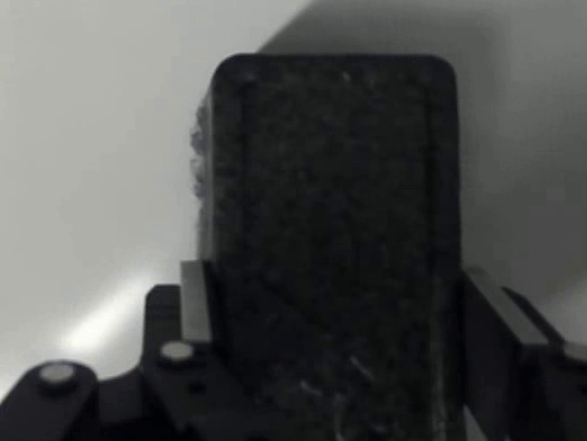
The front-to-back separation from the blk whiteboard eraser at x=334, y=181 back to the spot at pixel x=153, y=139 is 3.1 cm.
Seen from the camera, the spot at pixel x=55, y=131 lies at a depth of 18.8 cm.
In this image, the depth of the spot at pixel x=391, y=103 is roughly 16.1 cm.
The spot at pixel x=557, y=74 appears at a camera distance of 18.9 cm.
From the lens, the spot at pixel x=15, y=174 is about 18.8 cm away.
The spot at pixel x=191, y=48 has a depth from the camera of 18.8 cm.
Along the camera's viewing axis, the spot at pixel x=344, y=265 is 15.8 cm out.
